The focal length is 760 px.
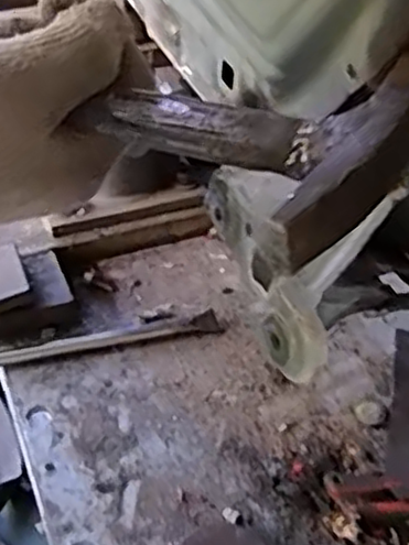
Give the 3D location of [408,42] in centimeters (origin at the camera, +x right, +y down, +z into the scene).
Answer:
(7.1, -8.0, 26.7)

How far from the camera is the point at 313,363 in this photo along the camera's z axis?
269mm

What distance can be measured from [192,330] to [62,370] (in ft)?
0.451

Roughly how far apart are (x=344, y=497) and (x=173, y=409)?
17.5cm

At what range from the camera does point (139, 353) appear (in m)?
0.764

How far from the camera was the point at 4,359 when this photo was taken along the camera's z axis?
0.752 metres

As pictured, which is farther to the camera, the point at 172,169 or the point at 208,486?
the point at 172,169

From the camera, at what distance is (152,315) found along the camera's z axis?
80.2cm

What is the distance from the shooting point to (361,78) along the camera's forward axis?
0.947ft

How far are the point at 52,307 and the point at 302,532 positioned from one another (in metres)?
0.329

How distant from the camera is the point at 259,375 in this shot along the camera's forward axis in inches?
29.51

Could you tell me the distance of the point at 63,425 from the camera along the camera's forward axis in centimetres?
70.2

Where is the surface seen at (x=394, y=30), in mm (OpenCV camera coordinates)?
(65, -83, 264)

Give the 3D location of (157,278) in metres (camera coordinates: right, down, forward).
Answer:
(-0.053, 0.006, 0.846)

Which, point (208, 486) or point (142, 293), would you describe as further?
point (142, 293)

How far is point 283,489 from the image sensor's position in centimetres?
65.6

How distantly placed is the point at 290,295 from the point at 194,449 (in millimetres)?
432

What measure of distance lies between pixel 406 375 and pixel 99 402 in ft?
0.983

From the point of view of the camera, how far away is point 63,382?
73.7 cm

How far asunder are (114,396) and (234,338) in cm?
13.8
